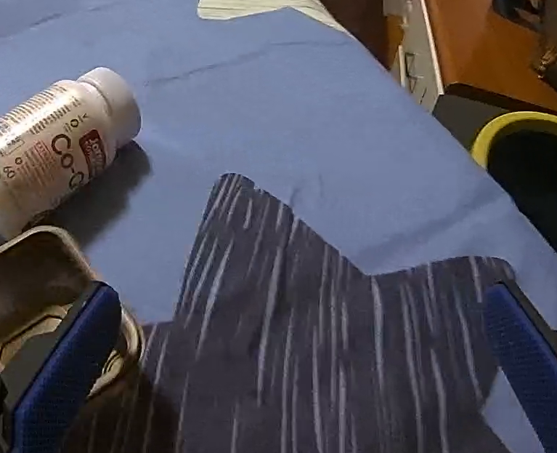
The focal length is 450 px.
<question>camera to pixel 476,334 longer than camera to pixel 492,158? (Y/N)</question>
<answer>N.</answer>
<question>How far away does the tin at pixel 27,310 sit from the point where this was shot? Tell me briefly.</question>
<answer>It's about 0.158 m away.</answer>
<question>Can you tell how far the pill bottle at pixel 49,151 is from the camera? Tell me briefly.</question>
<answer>0.163 m, roughly.</answer>
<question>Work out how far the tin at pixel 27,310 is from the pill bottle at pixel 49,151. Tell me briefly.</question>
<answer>~0.065 m</answer>
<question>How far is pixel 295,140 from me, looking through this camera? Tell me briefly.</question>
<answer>Around 0.238 m.</answer>
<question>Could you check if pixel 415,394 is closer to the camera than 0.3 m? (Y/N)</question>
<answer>Y.</answer>
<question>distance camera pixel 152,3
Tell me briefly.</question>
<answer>Looks like 0.297 m.</answer>
